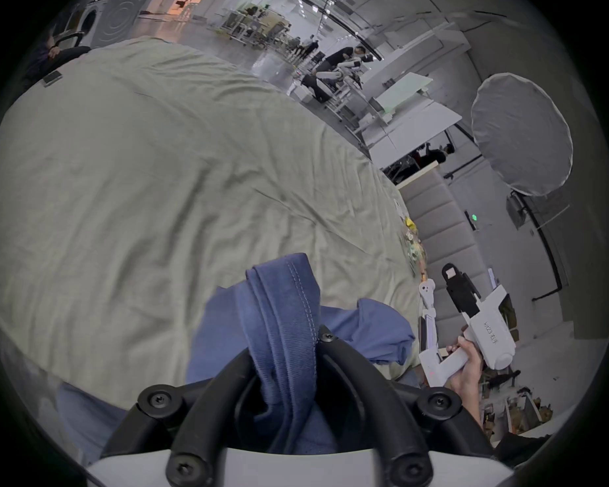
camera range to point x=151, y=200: 19.9 centimetres
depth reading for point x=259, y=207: 32.9 centimetres
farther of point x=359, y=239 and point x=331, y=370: point x=359, y=239
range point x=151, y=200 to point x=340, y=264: 38.3 centimetres
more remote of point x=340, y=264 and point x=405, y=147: point x=405, y=147
